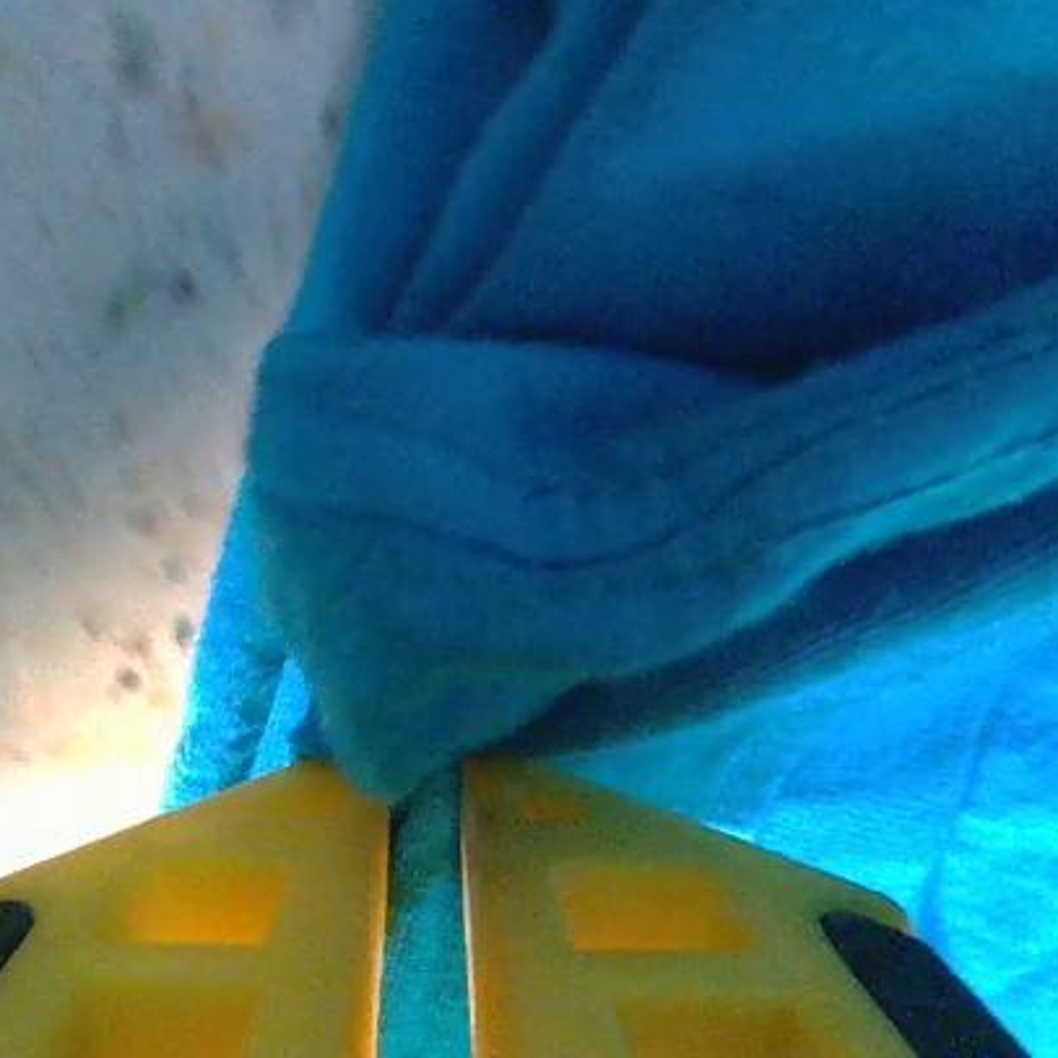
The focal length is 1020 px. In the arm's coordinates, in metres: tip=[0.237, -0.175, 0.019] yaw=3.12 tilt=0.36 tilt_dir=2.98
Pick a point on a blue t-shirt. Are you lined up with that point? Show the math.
Blue t-shirt: at (744, 305)
Spot straight below the gripper: (421, 804)
Offset right in the picture ≈ 0.030 m
Offset up in the picture ≈ 0.044 m
Picture right, in the arm's axes = (cos(yaw), sin(yaw)) = (cos(3.12), sin(3.12)) = (-1.000, 0.022)
Picture up, in the arm's axes = (-sin(yaw), cos(yaw)) = (-0.022, -1.000)
Move = offset right × picture right + offset up × picture up = 0.030 × (-1.000, 0.022) + 0.044 × (-0.022, -1.000) = (-0.031, -0.043) m
Target = tip + move = (0.237, -0.175) + (-0.031, -0.043) = (0.206, -0.218) m
Length of the move = √((-0.031)² + (-0.043)²) = 0.053 m
Lined up (within 0.02 m)? 0.053 ≥ 0.02, so no
